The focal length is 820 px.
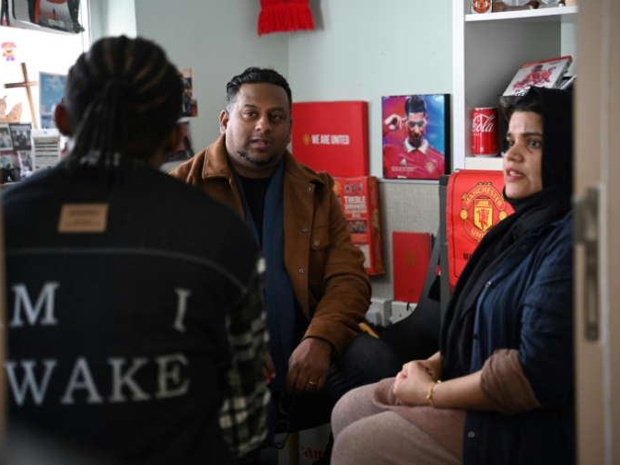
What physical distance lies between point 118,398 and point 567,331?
860mm

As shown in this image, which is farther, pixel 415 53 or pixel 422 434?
pixel 415 53

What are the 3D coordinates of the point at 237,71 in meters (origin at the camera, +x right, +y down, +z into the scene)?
(-0.30, -0.67, 3.40)

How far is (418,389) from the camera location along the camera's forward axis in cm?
181

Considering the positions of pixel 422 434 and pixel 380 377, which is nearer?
pixel 422 434

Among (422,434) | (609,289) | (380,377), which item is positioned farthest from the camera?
(380,377)

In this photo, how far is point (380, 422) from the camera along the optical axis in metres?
1.81

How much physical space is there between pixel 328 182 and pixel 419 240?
87cm

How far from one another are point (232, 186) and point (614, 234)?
1447 mm

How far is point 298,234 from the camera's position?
2.37 meters

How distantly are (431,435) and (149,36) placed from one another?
76.1 inches

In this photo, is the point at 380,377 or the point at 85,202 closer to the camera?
the point at 85,202

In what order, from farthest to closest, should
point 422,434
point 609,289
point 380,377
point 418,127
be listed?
1. point 418,127
2. point 380,377
3. point 422,434
4. point 609,289

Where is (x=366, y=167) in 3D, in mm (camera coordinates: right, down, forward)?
(236, -275, 3459)

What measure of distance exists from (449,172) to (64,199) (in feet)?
7.55

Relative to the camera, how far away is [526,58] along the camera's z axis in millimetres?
2747

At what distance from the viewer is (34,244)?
110cm

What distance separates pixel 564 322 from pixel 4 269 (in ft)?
3.25

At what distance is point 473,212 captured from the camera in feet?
7.97

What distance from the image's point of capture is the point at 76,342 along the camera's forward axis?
1.07 metres

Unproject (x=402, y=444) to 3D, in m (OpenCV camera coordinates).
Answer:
(0.20, 0.45, 1.76)

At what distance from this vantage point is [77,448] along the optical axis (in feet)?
3.55

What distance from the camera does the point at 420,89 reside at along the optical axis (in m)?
3.25
